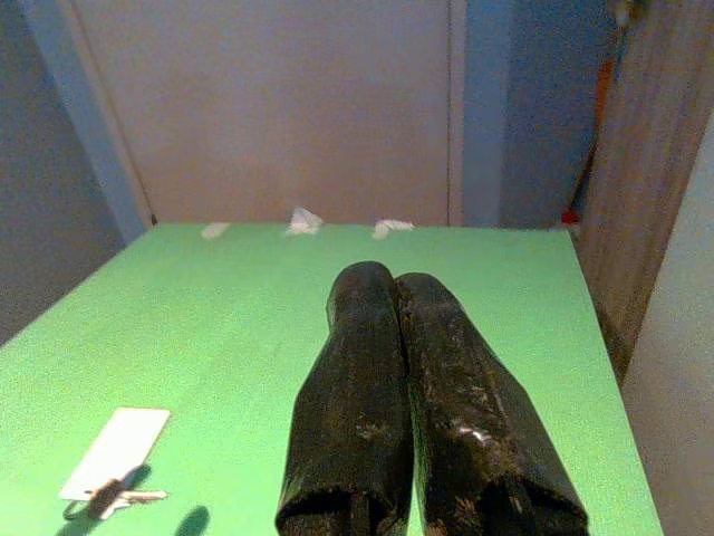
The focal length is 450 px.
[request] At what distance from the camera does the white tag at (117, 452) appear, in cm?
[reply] That's 36.2 cm.
